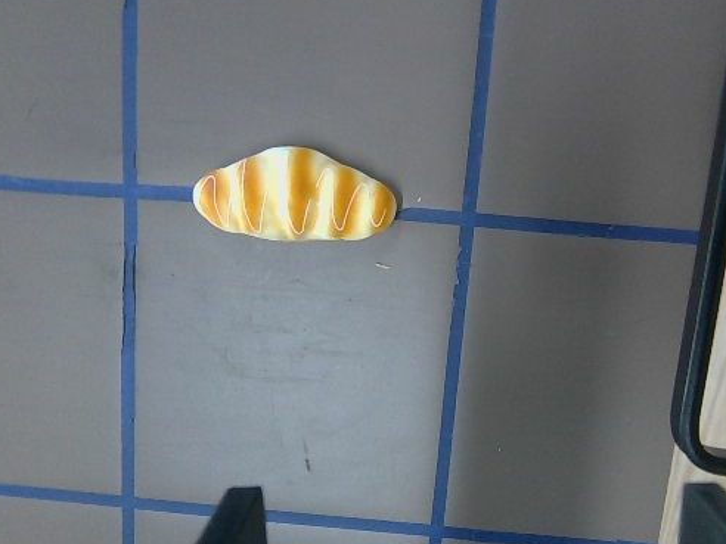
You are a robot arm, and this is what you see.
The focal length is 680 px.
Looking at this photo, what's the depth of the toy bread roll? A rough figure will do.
approx. 0.47 metres
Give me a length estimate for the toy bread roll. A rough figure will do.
approx. 0.14 metres
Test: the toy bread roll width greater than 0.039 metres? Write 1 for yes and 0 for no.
1
